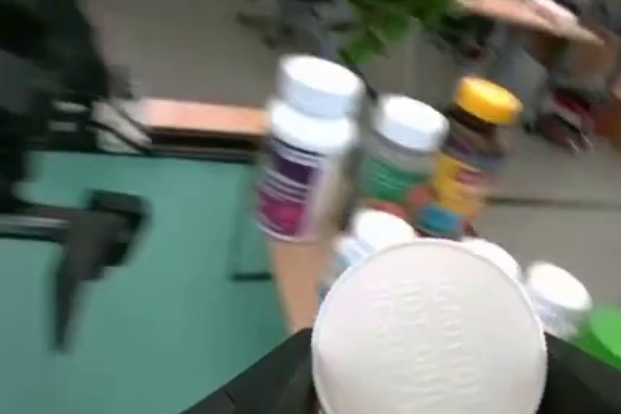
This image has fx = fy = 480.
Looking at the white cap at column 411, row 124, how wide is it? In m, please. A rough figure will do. 0.05 metres
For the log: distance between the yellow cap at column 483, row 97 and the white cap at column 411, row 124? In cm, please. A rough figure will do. 7 centimetres
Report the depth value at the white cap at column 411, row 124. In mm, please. 350 millimetres
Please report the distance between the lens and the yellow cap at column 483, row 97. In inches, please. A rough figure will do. 15 inches
